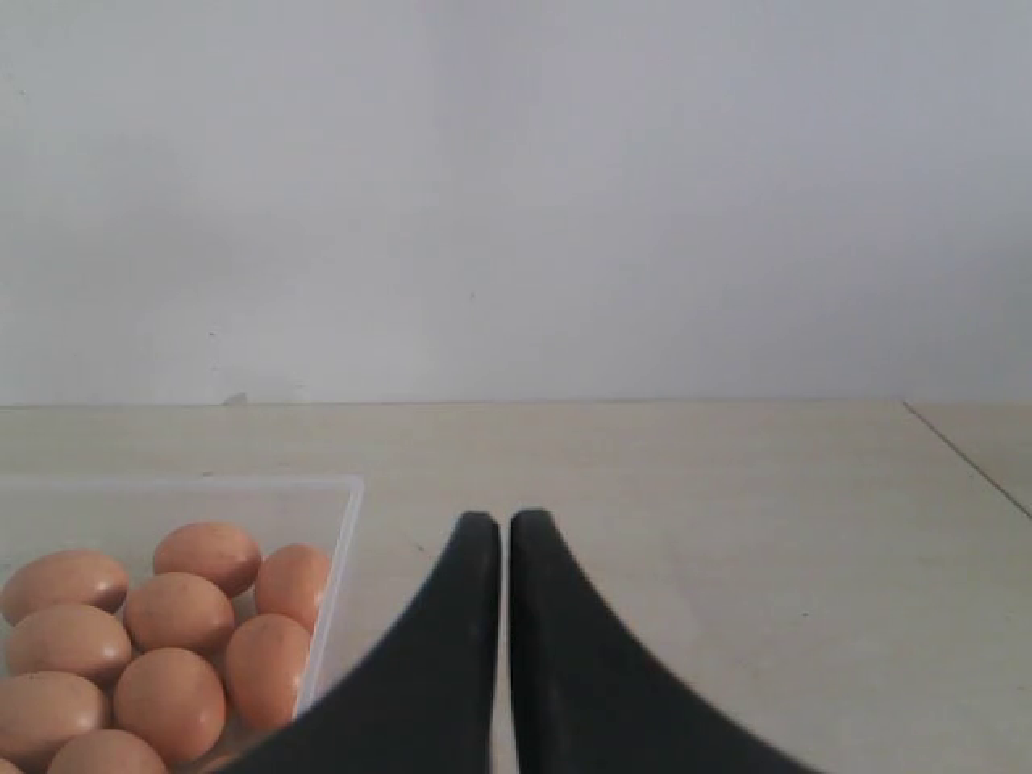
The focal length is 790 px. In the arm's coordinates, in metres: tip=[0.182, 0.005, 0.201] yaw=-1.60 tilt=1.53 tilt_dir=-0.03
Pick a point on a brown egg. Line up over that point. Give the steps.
Brown egg: at (170, 700)
Going straight down, the gripper lands: below the image
Error right in the image ≈ -0.141 m
Error up in the image ≈ 0.151 m
Image right, in the arm's axes = (cos(yaw), sin(yaw)) = (cos(-1.60), sin(-1.60)) = (-0.029, -1.000)
Image up, in the arm's axes = (-sin(yaw), cos(yaw)) = (1.000, -0.029)
Move = error right × image right + error up × image up = -0.141 × (-0.029, -1.000) + 0.151 × (1.000, -0.029) = (0.155, 0.137) m
Goal = tip + move = (0.182, 0.005) + (0.155, 0.137) = (0.337, 0.142) m
Length of the move = √(0.155² + 0.137²) = 0.207 m
Lined up before moving (within 0.02 m)? 0.207 ≥ 0.02, so no
